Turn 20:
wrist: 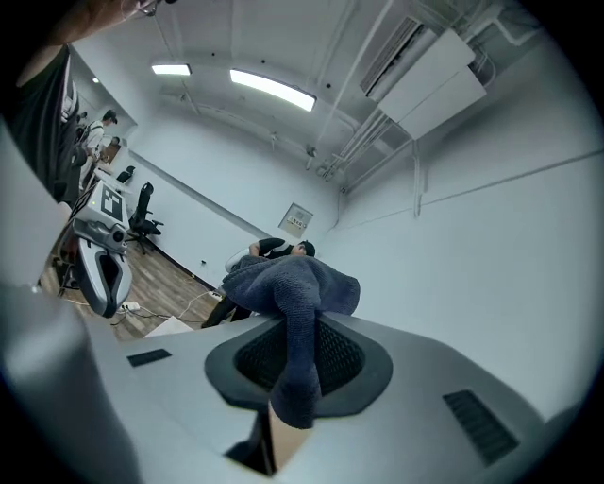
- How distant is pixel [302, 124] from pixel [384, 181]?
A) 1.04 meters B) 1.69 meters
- B)
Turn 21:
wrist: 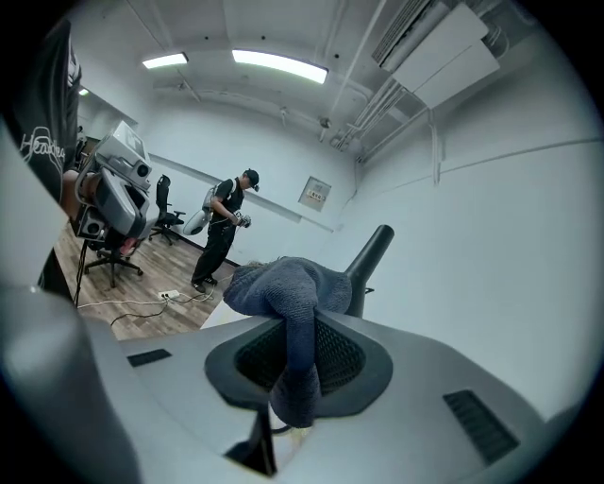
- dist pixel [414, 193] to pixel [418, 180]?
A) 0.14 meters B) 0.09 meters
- A)
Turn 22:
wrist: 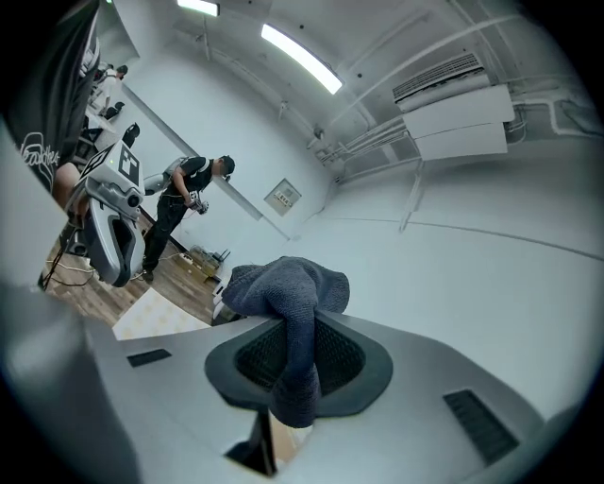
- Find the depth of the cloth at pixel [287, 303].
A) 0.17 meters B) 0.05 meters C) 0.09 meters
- C)
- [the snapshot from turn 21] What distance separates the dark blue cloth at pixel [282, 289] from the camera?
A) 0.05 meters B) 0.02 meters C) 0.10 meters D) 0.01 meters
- C)
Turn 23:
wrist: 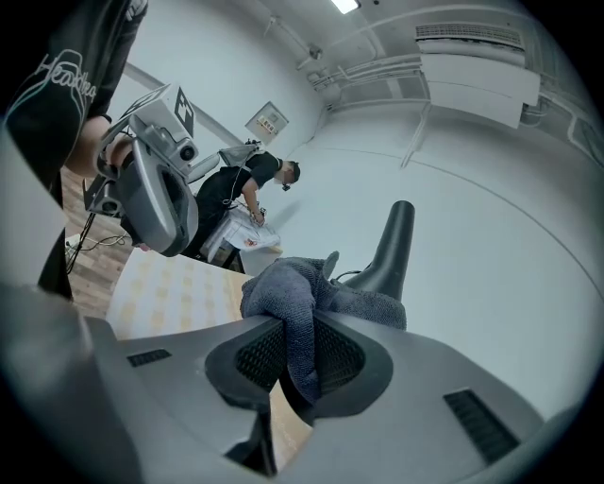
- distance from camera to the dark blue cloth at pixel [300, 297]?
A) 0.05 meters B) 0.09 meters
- B)
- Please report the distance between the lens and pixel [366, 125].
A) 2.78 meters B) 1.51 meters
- B)
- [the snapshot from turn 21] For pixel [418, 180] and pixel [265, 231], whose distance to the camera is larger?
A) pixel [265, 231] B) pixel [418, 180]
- A)
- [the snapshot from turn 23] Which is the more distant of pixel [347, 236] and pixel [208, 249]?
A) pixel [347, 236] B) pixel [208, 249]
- B)
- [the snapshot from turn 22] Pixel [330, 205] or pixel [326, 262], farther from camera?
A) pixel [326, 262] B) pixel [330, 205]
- B)
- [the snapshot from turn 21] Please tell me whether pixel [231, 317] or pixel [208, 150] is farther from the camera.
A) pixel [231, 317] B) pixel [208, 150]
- B)
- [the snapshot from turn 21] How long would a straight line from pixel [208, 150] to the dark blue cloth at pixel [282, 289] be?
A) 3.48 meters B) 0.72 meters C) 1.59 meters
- A)
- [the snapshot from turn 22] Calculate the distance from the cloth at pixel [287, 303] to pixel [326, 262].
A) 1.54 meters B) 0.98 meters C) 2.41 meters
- A)
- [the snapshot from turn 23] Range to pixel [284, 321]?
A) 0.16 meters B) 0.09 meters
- B)
